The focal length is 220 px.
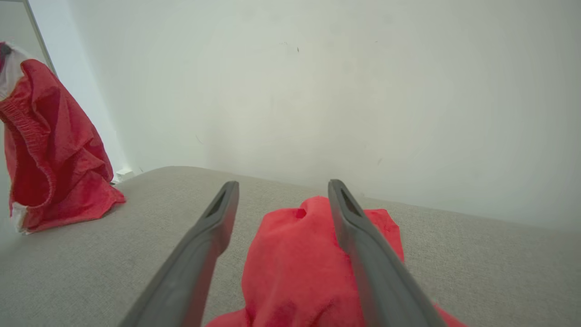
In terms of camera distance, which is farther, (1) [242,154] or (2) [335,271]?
(1) [242,154]

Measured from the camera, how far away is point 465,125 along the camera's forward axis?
1.295 feet

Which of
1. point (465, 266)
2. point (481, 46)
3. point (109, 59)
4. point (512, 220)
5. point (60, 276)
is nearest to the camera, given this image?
point (465, 266)

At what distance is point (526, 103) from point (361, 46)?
0.29 meters

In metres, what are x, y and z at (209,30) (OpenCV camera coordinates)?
(-0.214, -0.393, 0.569)

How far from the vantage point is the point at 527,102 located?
1.122 ft

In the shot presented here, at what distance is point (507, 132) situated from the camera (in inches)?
14.53

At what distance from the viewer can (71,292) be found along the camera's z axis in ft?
0.75

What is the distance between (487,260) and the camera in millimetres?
224

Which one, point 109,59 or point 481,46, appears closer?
point 481,46

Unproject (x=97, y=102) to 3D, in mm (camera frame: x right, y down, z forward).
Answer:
(-856, -348, 946)

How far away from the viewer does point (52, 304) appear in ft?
0.71

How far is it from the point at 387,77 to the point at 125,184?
591mm

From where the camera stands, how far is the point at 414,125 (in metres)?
0.43

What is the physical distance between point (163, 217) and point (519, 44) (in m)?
0.61

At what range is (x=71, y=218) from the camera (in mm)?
348

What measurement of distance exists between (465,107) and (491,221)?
214 mm

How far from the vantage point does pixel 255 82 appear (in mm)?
564

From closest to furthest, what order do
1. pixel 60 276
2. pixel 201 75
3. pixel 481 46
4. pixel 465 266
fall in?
pixel 465 266 → pixel 60 276 → pixel 481 46 → pixel 201 75

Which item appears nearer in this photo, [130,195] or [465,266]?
[465,266]

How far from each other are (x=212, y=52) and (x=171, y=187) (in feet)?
1.28

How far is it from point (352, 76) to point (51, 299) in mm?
565

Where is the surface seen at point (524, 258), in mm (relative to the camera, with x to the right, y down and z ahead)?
(246, 81, 222)
